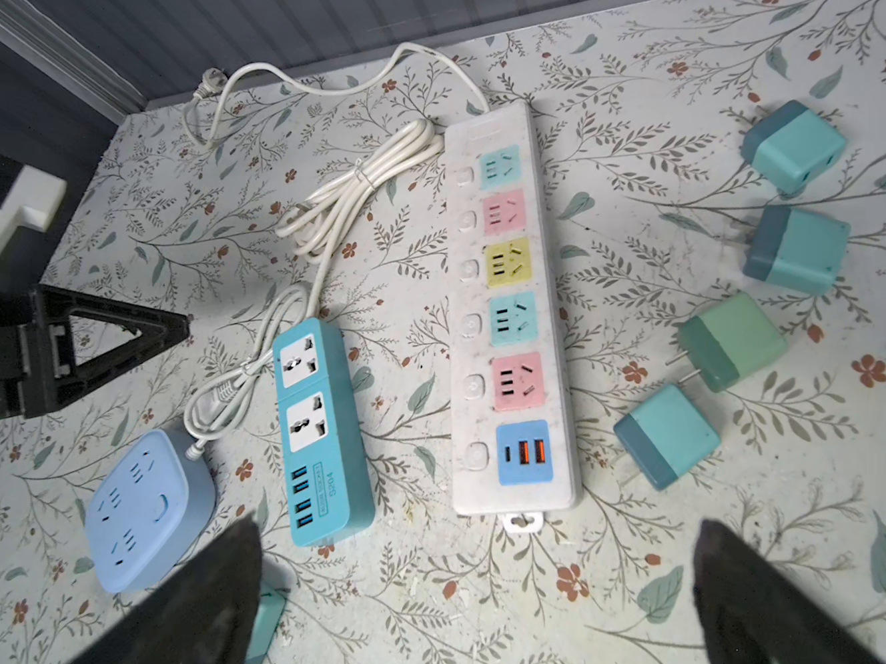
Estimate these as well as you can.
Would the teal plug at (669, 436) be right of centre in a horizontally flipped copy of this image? No.
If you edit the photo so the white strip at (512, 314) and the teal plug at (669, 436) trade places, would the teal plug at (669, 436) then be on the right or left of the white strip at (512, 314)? Left.
